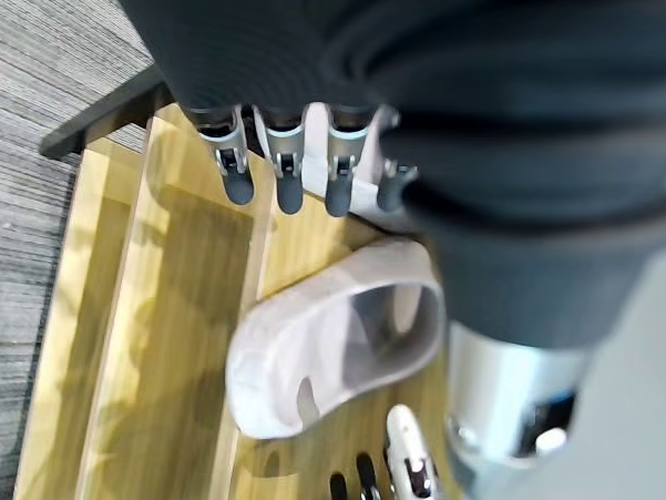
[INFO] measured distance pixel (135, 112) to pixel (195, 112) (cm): 25.2
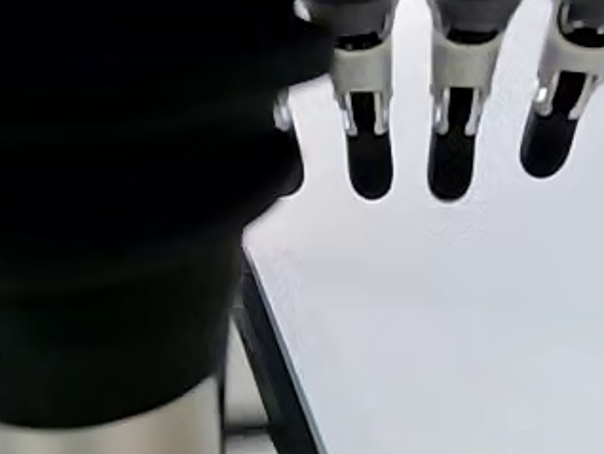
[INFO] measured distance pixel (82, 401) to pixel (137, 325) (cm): 1.1
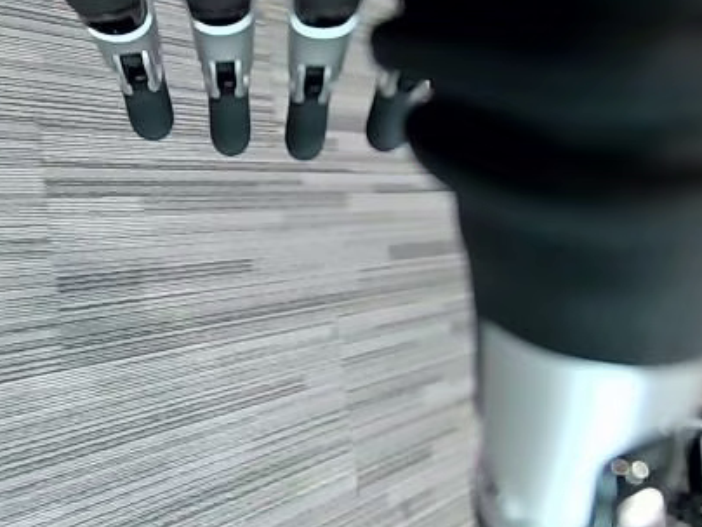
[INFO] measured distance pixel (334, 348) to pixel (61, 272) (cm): 41.1
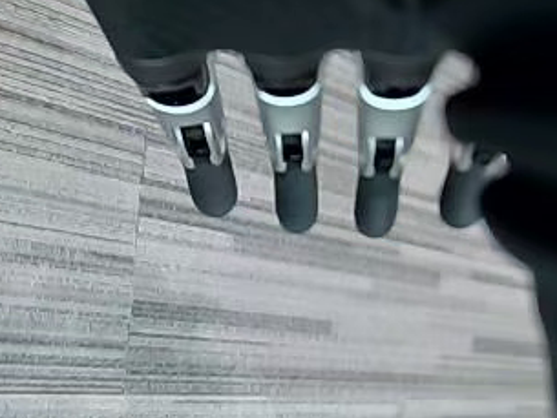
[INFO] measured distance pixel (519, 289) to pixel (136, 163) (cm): 64.2
